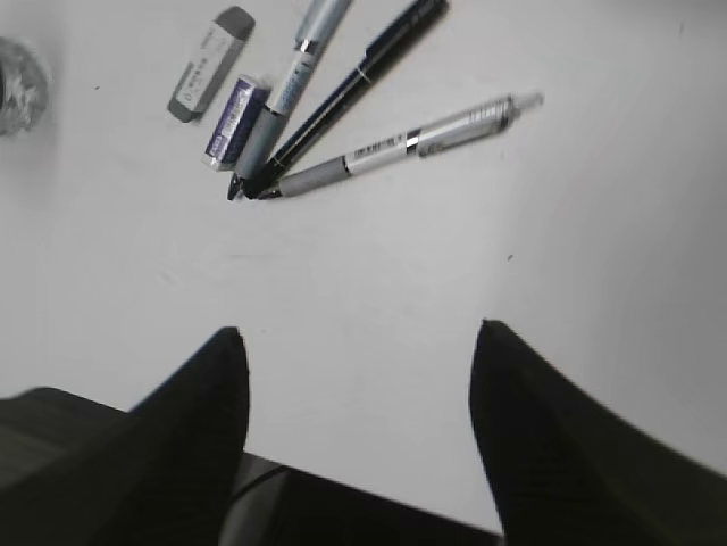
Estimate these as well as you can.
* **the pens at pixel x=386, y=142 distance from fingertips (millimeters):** 167
